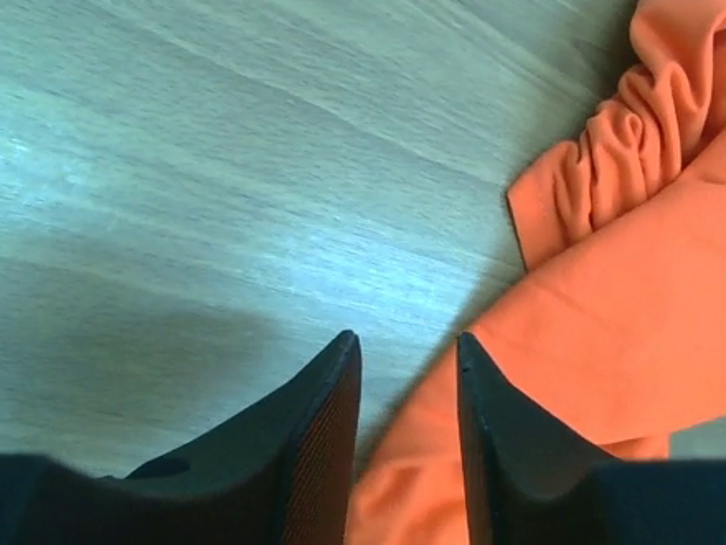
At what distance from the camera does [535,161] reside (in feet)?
0.786

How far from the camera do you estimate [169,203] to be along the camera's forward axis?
184mm

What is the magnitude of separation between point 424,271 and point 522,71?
3.37 inches

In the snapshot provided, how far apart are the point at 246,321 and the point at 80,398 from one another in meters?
0.047

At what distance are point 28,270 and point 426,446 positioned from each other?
123 millimetres

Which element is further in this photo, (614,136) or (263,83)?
(614,136)

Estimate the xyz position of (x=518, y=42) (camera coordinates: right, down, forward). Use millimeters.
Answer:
(58, -86, 235)

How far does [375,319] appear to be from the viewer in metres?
0.212

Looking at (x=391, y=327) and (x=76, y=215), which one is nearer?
(x=76, y=215)

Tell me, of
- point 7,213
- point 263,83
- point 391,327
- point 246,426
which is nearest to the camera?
point 246,426

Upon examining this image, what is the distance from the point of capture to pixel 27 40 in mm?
169

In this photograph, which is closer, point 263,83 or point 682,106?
point 263,83

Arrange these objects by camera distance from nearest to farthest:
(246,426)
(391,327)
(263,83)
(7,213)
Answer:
(246,426), (7,213), (263,83), (391,327)

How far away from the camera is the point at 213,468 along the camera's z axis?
76 millimetres

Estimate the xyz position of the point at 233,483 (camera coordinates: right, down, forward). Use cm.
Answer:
(-1.3, 2.2, 6.8)

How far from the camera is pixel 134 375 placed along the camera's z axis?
18.1 centimetres

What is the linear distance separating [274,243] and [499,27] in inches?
4.57

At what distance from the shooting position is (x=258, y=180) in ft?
0.640

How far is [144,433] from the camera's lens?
0.600 ft

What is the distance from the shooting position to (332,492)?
0.353ft

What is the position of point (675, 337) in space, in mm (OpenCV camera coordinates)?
(111, 23, 219)

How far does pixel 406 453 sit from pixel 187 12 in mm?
146

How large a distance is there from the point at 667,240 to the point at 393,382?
0.105 m
